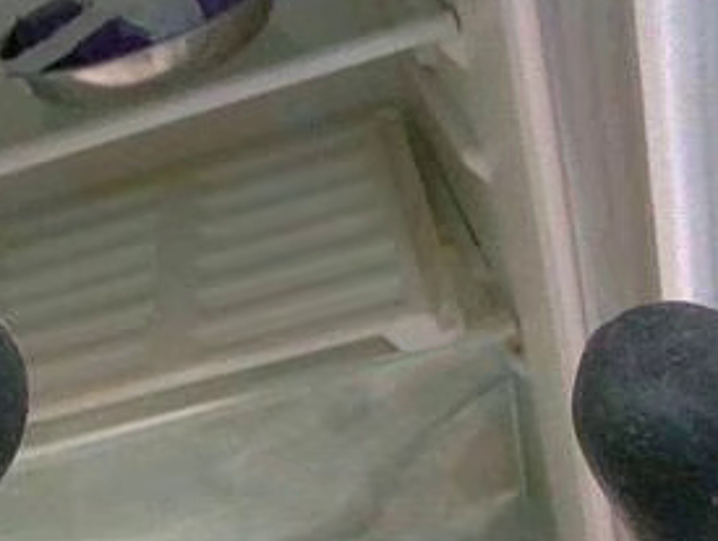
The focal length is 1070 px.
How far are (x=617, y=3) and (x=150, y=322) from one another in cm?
37.3

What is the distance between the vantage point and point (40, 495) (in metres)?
0.614

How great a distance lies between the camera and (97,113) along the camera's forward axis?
51.0cm

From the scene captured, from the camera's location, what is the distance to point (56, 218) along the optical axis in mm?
769

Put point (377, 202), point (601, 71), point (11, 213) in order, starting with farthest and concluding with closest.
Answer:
point (11, 213) > point (377, 202) > point (601, 71)

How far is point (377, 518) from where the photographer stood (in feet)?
2.206

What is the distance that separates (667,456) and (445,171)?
591mm

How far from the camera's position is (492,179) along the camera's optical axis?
535mm

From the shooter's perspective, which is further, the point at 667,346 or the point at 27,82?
the point at 27,82

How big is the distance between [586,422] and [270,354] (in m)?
0.489

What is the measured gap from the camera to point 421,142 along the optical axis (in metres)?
0.733

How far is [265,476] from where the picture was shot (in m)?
0.634

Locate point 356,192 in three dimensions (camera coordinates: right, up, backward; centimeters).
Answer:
(-0.3, 5.0, -69.0)

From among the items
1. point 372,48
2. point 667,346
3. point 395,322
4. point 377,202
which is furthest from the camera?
point 377,202

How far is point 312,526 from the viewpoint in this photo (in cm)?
66.9

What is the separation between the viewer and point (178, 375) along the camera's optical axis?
0.588 metres

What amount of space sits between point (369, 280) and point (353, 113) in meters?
0.198

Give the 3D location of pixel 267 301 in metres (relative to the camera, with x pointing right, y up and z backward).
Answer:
(-0.054, -0.019, -0.620)

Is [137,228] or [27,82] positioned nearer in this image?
[27,82]

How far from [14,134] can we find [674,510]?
0.490 metres

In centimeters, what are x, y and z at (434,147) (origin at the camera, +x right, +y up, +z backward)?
(4.7, 7.9, -69.8)

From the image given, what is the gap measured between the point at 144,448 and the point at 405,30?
0.279 metres
